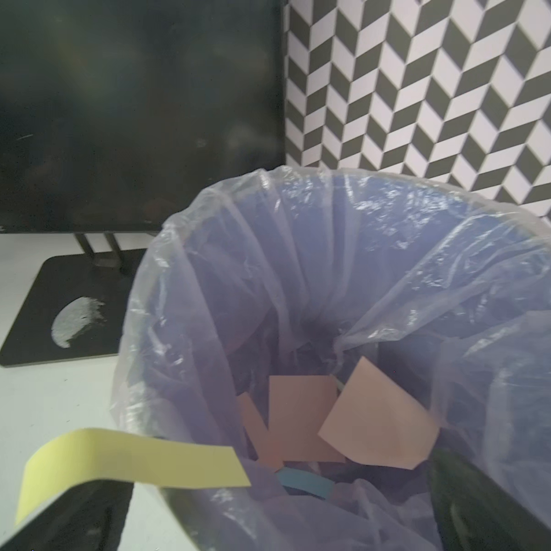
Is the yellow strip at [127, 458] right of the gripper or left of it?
Easy: left.

